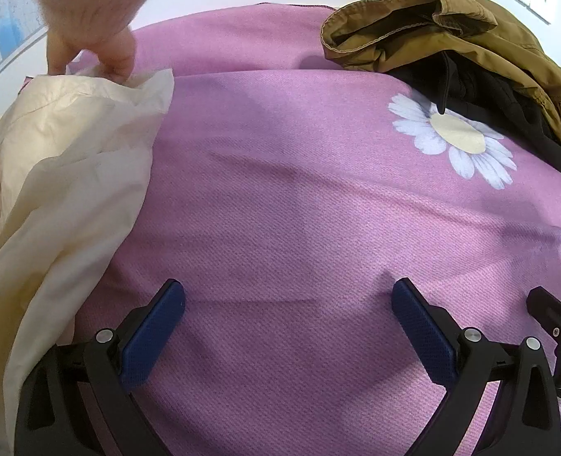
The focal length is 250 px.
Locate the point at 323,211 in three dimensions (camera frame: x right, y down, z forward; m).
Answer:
(0.024, -0.009, 0.138)

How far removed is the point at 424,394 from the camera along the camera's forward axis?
8.2cm

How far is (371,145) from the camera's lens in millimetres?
168

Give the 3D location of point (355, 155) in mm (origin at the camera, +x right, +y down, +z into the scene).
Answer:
(51, -49, 162)

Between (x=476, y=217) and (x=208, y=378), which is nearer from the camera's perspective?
(x=208, y=378)

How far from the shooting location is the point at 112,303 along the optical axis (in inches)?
4.22

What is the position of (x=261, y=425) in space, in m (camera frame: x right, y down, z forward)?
(-0.008, 0.082, 0.081)

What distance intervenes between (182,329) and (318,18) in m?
0.33

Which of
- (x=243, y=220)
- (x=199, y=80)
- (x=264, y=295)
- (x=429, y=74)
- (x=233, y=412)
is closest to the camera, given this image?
(x=233, y=412)

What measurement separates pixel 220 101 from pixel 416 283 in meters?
0.21

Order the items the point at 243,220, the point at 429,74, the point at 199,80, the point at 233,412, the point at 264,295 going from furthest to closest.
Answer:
the point at 199,80, the point at 429,74, the point at 243,220, the point at 264,295, the point at 233,412

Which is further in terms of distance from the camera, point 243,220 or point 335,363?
point 243,220

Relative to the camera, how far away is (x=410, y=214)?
134 mm

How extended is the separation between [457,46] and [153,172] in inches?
11.20

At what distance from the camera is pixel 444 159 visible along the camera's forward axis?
16.2 cm

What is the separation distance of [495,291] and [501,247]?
0.03 m

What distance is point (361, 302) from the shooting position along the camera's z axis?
110 mm

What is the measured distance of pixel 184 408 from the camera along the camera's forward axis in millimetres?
83

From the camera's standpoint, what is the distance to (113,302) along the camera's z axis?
108 millimetres

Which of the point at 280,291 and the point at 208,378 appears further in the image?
the point at 280,291

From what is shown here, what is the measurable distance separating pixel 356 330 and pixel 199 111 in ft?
0.67

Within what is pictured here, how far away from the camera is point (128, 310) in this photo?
10.6 cm

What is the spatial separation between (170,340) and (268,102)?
7.55 inches
